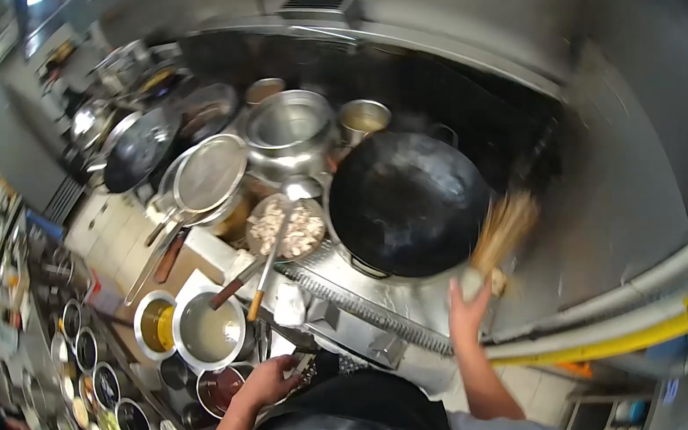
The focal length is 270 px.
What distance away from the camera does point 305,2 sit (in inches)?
28.45

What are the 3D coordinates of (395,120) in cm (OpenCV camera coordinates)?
(18.4, -33.7, 90.9)

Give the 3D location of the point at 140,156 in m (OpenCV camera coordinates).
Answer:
(-0.853, -0.251, 0.877)

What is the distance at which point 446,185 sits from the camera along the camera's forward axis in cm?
76.7

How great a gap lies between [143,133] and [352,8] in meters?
0.982

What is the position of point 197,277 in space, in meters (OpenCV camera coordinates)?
(-0.574, 0.242, 0.931)

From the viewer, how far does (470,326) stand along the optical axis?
0.409 metres

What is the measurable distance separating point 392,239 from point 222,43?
122.3 centimetres

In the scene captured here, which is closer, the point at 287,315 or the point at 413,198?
the point at 287,315

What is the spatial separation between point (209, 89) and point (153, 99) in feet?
1.404

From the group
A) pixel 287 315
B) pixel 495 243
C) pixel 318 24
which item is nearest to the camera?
pixel 495 243

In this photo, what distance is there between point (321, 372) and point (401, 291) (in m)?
0.828

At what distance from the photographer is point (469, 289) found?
0.460m

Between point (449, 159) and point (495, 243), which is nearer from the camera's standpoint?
point (495, 243)

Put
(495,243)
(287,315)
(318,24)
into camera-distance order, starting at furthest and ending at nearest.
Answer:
(318,24) > (287,315) > (495,243)

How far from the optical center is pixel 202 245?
0.768 m

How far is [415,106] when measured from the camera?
2.736ft

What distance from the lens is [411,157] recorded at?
809mm

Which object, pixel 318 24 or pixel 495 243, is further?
pixel 318 24

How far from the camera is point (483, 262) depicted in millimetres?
471

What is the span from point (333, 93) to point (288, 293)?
72.8 cm

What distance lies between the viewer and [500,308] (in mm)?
599

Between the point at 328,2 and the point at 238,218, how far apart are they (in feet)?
2.493
